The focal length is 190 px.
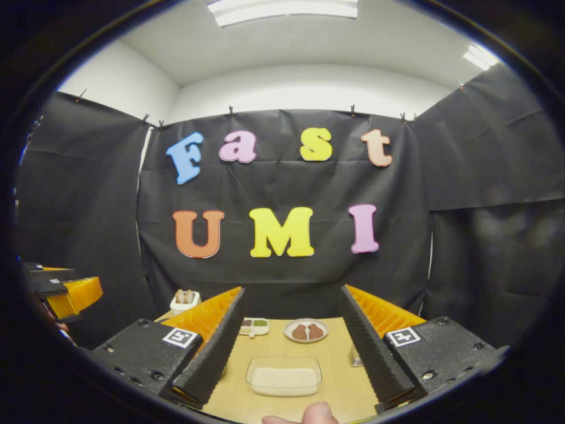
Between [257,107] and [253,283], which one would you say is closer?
[253,283]

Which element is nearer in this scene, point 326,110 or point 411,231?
point 411,231

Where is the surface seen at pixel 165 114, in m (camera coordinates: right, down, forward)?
(-1.298, -1.208, 1.485)

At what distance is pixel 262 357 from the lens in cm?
51.7

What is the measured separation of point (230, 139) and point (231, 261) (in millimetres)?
819

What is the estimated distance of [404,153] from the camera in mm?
1045

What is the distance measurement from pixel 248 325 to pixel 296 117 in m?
1.40

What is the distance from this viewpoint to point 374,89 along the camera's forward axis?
1393mm

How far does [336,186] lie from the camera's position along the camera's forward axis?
3.475 feet

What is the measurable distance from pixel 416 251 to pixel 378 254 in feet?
0.89

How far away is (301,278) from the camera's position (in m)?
0.99

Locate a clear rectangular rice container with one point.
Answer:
[283,376]

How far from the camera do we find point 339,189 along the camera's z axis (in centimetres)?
105.5

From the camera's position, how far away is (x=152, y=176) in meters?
0.89

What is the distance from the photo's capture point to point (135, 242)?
822 millimetres

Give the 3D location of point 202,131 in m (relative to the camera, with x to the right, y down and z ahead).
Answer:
(-0.506, -0.577, 1.008)

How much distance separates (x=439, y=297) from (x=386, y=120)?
4.747 ft
